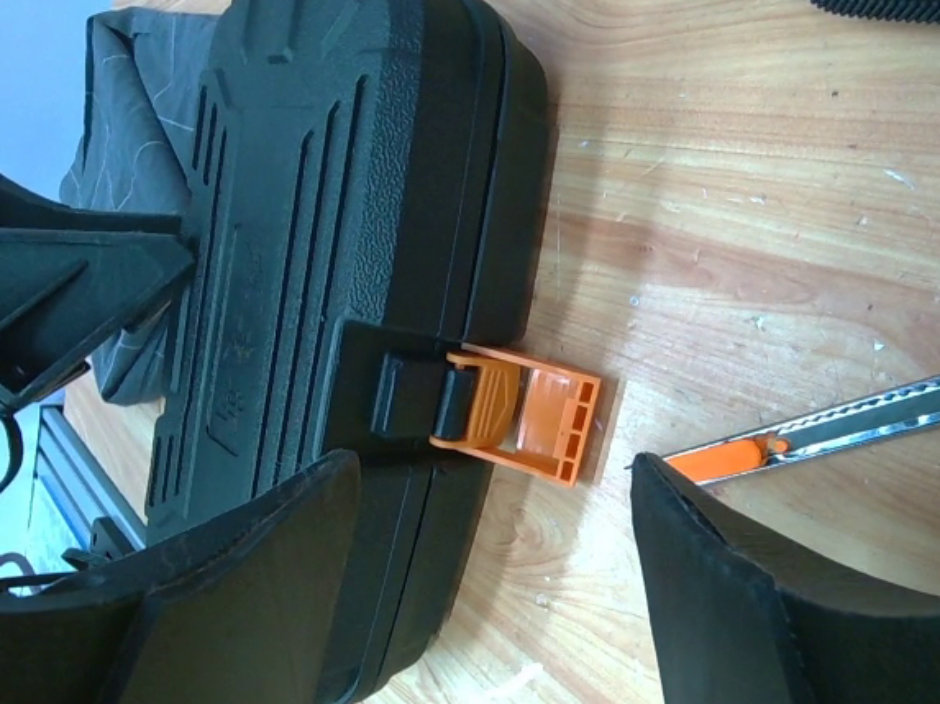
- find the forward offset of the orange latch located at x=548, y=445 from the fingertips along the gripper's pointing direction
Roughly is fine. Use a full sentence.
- The approach-axis offset between the TCP and the orange latch located at x=548, y=445 is 0.04 meters.
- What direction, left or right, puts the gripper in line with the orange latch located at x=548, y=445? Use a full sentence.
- To reach the orange latch located at x=548, y=445, the hand has to go right.
